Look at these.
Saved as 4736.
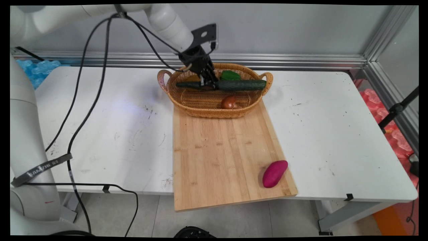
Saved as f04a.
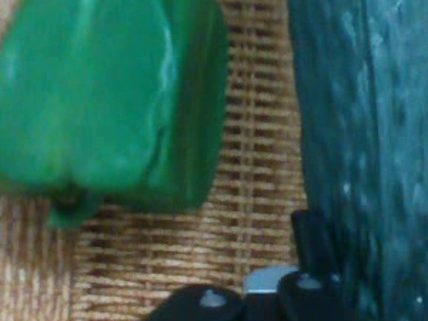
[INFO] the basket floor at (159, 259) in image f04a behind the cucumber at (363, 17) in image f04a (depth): 145 millimeters
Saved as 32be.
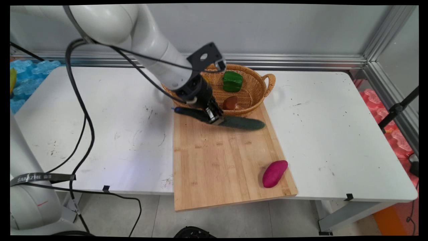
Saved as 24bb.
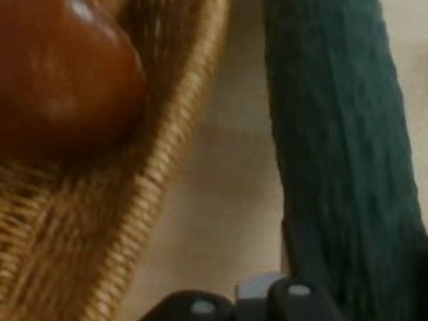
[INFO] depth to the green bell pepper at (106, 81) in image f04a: 265 millimeters
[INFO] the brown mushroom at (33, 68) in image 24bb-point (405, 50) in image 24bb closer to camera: The brown mushroom at (33, 68) in image 24bb
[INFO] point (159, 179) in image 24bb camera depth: 247 millimeters
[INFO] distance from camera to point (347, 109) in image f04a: 167 millimeters
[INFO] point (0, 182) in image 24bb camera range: 314 millimeters
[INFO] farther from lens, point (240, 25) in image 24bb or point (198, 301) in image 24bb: Point (240, 25) in image 24bb
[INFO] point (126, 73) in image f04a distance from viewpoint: 263 millimeters
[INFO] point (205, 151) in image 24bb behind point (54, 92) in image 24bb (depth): 56 millimeters
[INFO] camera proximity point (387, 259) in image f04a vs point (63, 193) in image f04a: Point (387, 259) in image f04a
